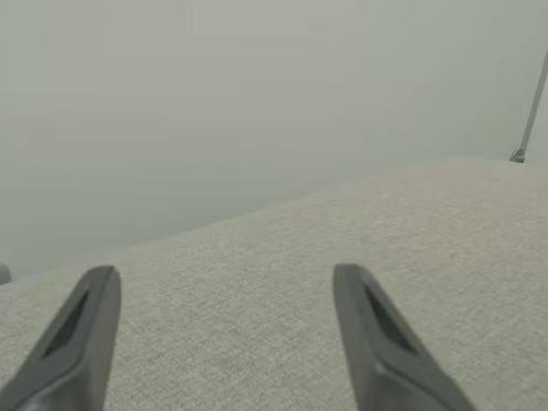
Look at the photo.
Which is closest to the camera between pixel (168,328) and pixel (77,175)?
It looks like pixel (168,328) is nearer.
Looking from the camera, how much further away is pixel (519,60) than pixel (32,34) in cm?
Pixel (519,60) is 56.8cm farther back.
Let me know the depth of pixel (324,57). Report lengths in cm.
Pixel (324,57) sits about 73.7cm away.
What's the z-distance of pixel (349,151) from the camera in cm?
Pixel (349,151) sits about 83.6cm away.
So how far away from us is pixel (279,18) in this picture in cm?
67.0cm, roughly.
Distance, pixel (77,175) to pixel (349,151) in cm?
Just about 42.6cm.
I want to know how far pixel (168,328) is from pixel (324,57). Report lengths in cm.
About 58.1cm, straight-line.
